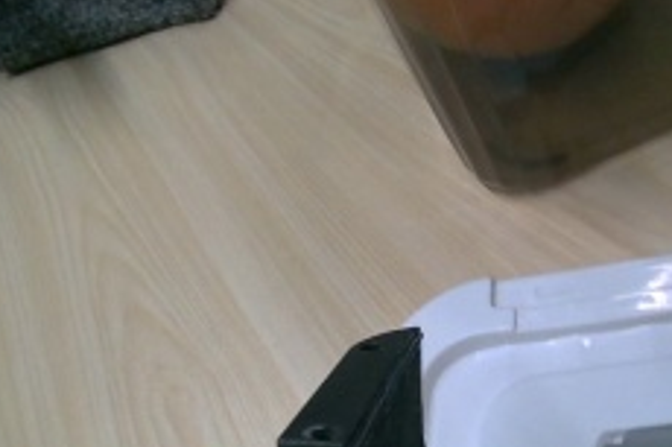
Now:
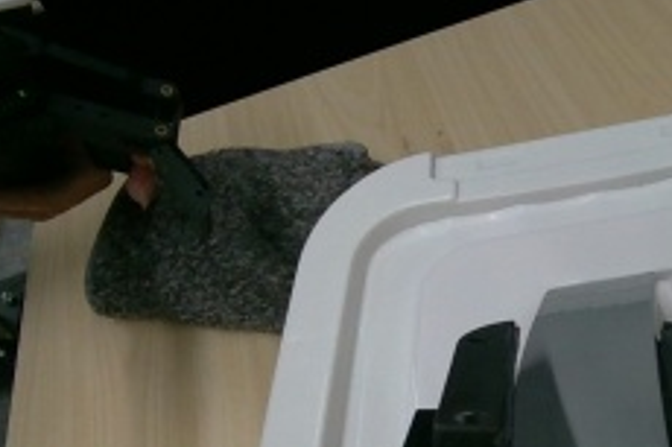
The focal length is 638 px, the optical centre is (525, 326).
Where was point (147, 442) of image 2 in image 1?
[67, 125]
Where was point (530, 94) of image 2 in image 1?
out of view
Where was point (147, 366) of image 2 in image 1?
[52, 91]
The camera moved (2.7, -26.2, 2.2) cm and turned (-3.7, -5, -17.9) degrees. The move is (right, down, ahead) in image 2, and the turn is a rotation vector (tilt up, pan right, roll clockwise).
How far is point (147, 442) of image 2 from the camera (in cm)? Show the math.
Same point in image 1: (67, 125)
Lens distortion: small
Without the rotation = (67, 125) rotated by (3.7, 5, 17.9) degrees = (220, -30)
Disparity in y = -30 - 442 = -472 px
Pixels from centre = -30 - 326 = -356 px
Depth = (focal length * move down - pixels from centre * move ahead) / disparity = (638 * (-26.2) - (-356) * 2.2) / (-472) = (-16715.6 - (-783.2)) / (-472) = -15932.4 / (-472) = 33.8 cm
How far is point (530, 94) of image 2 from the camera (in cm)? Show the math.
Same point in image 1: out of view, so can't triangulate
Depth by eye: about 44.2 cm
